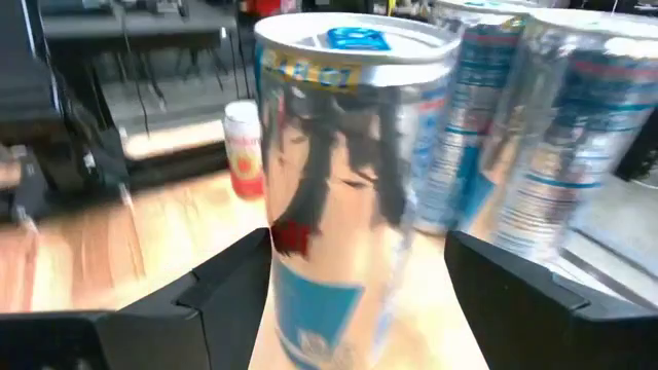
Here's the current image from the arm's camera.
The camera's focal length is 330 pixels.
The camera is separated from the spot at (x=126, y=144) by 57.8 cm.
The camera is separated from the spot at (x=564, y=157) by 13.2 cm.
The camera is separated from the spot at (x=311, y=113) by 7.7 cm.
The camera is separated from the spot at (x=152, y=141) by 59.9 cm.
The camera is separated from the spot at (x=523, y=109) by 13.6 cm.
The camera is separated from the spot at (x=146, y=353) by 4.4 cm.
